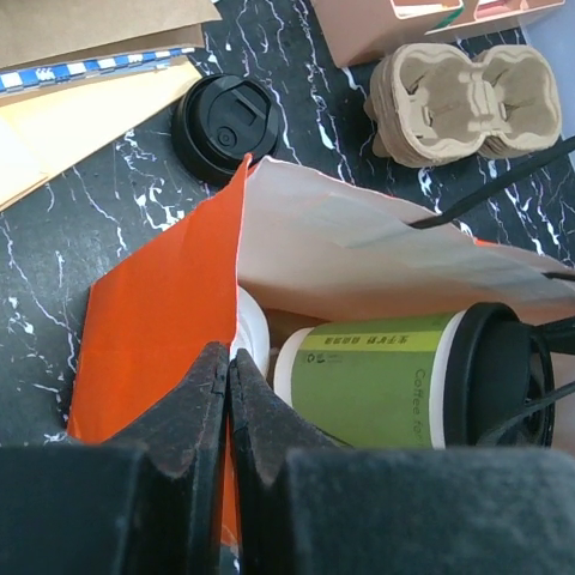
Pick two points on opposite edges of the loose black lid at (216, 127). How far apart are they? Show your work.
Real span ≈ 9.2 cm
Endpoints: (176, 154), (270, 93)
Span in the image = sqrt((270 - 176)^2 + (154 - 93)^2) = 112 px
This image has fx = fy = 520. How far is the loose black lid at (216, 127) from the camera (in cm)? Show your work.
Distance from the camera = focal length * real span / span in the image = 520 * 9.2 / 112 = 42.7 cm
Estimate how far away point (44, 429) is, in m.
0.370
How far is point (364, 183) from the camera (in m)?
0.511
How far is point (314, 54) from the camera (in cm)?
50.0
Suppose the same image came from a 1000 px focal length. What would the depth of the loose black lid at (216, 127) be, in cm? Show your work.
Distance from the camera = focal length * real span / span in the image = 1000 * 9.2 / 112 = 82.1 cm
